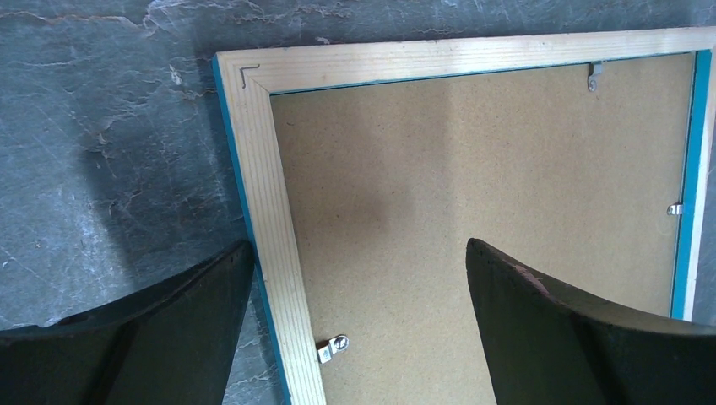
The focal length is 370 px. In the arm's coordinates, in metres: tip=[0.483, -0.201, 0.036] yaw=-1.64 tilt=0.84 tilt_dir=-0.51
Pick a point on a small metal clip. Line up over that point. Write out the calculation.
Small metal clip: pixel (334, 346)
Going straight down, the gripper lands at: (341, 239)
Error right in the picture: about -0.003 m
Error up in the picture: about -0.052 m
Picture right, in the arm's axes = (cos(yaw), sin(yaw)) = (cos(-1.64), sin(-1.64)) = (-0.069, -0.998)
Picture up, in the arm's axes = (-sin(yaw), cos(yaw)) = (0.998, -0.069)
Move = error right * picture right + error up * picture up = -0.003 * (-0.069, -0.998) + (-0.052) * (0.998, -0.069) = (-0.052, 0.007) m
Goal = tip + move = (0.483, -0.201) + (-0.052, 0.007) = (0.431, -0.194) m
Distance to move = sqrt((-0.052)^2 + 0.007^2) = 0.052 m
Lined up already (within 0.02 m)? 0.052 >= 0.02, so no
